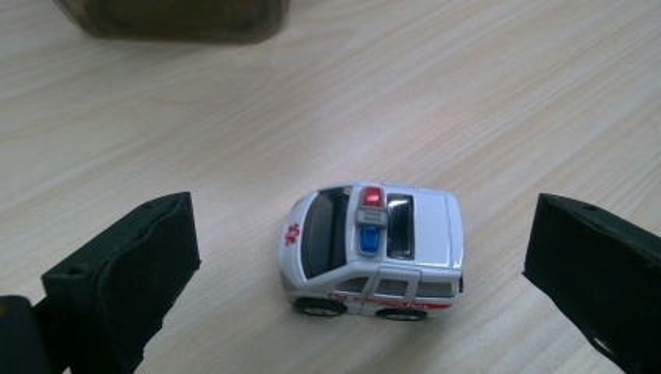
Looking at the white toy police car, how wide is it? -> Around 0.059 metres, I'd say.
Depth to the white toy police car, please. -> It's about 0.102 metres away.
